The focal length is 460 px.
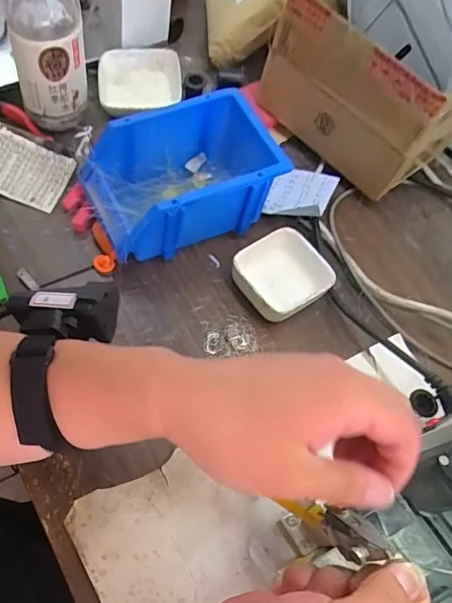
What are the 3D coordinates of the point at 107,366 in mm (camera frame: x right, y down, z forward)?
(-69, 39, 257)

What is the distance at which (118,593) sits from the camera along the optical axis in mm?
324

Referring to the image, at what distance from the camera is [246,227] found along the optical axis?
547 mm

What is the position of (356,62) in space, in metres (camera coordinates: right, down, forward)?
(0.110, -0.211, 0.539)

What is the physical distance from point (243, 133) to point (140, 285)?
209 millimetres

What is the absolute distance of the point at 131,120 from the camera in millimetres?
508

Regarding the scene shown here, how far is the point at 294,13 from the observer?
0.567m

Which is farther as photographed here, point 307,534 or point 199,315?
point 199,315

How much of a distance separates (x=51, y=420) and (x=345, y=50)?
458 millimetres

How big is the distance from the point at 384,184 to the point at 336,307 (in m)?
0.154

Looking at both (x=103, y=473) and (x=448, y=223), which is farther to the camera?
(x=448, y=223)

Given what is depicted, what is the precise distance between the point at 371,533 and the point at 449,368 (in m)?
0.286

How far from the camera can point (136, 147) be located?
53.0cm

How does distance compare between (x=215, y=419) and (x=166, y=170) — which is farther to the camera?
(x=166, y=170)

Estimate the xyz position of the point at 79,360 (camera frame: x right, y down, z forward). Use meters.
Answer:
(-0.089, 0.036, 0.264)

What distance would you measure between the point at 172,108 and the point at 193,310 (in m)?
0.211

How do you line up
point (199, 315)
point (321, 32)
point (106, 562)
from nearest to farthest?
point (106, 562), point (199, 315), point (321, 32)

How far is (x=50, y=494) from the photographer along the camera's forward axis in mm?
355

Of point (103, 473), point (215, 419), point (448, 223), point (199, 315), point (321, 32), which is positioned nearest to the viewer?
point (215, 419)

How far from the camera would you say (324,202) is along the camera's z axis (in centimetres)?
59.6

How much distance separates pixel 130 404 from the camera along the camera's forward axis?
240mm

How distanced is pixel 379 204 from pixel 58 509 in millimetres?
497

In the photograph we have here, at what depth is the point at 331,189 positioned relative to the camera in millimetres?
608
